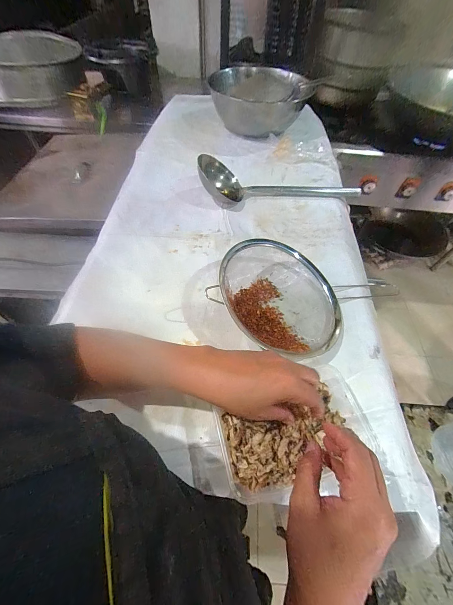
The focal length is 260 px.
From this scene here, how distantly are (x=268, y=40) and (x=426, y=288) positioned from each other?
183.0 cm

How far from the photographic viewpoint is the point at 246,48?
3.245 feet

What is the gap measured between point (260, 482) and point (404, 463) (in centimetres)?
19.8

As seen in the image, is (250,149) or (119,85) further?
(119,85)

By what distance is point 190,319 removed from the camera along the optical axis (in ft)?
1.431

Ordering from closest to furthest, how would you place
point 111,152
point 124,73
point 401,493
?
point 401,493
point 111,152
point 124,73

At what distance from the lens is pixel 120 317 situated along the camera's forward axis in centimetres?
43.4

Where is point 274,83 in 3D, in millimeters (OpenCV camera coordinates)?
(165, -758, 897)

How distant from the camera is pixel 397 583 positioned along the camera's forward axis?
0.376m

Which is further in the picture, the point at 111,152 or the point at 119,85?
the point at 119,85

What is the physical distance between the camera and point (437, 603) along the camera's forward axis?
1.199ft

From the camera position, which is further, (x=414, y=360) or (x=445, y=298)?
(x=445, y=298)

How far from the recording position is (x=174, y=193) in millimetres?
640

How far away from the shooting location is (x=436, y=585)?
0.375 metres

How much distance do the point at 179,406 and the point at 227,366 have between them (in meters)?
0.144

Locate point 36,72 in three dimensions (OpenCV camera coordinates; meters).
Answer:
(-0.820, -0.996, 1.121)

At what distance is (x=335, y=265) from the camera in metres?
0.531

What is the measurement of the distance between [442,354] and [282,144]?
4.607 feet

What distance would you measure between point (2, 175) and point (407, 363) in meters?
2.314

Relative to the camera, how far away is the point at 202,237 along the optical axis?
0.550 meters

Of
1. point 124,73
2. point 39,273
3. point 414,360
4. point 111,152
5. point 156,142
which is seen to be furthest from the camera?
point 414,360

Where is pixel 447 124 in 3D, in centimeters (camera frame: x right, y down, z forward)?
(99.9, -80.2, 117.0)

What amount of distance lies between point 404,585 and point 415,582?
0.019m
